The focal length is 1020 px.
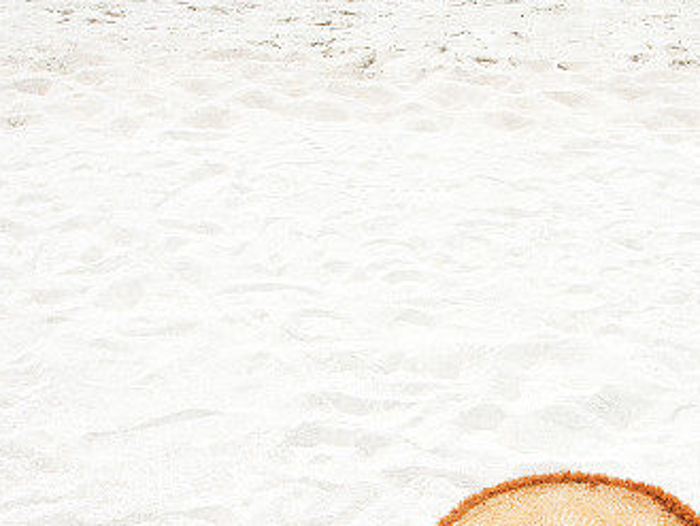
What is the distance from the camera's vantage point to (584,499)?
307cm

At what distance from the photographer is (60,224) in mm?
4834

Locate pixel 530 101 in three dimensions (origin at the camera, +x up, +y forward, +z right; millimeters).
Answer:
(934, 5865, 1055)

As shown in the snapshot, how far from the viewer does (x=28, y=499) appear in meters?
3.28

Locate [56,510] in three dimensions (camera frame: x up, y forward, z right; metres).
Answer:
(-0.77, 3.23, -0.91)

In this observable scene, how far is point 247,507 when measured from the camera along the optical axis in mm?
3188

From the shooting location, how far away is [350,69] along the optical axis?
635cm

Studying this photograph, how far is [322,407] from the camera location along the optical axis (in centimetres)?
359

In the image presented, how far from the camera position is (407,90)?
6.05m

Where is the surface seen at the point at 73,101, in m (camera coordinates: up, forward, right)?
(0.94, 6.08, -1.60)

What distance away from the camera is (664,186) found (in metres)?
4.93

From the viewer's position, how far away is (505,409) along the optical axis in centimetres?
352

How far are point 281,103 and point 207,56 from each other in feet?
2.88
